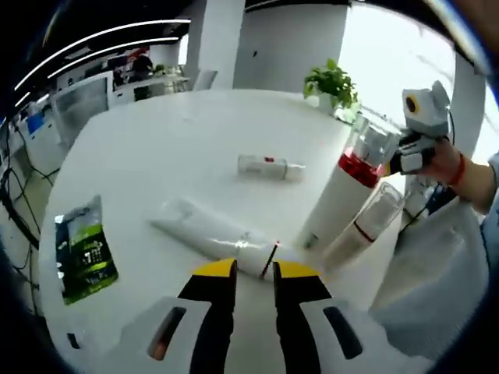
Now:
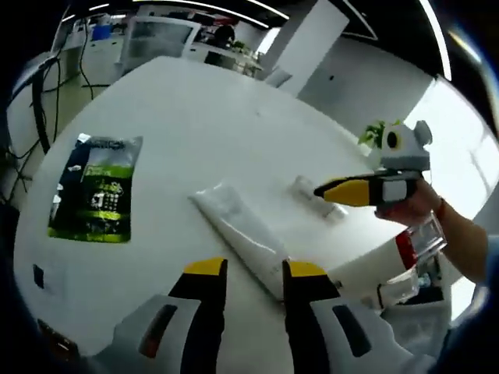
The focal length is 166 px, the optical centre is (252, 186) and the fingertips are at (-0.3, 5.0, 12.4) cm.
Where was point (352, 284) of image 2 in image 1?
[327, 228]
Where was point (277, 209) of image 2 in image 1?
[231, 195]
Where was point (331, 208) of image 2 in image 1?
[284, 168]
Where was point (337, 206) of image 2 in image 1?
[290, 164]
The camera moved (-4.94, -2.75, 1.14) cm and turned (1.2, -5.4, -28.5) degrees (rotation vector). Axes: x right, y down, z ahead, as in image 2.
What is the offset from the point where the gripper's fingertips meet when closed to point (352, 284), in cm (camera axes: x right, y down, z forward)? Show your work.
Same point in image 1: (327, 228)
Lens distortion: too large to triangulate
Depth ≈ 13.0 cm
Right of the camera ≈ 10.6 cm
Down from the camera ≈ 10.5 cm
Offset = (right, down, depth) - fingertips = (10.6, 10.5, 13.0) - (-0.3, 5.0, 12.4) = (10.9, 5.5, 0.6) cm
Between the fingers? no
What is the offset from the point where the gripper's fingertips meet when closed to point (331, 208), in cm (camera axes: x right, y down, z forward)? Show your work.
Same point in image 1: (284, 168)
Lens distortion: too large to triangulate
Depth ≈ 25.8 cm
Right of the camera ≈ 13.5 cm
Down from the camera ≈ 3.7 cm
Offset = (right, down, depth) - fingertips = (13.5, 3.7, 25.8) - (-0.3, 5.0, 12.4) = (13.8, -1.3, 13.4) cm
Between the fingers? no
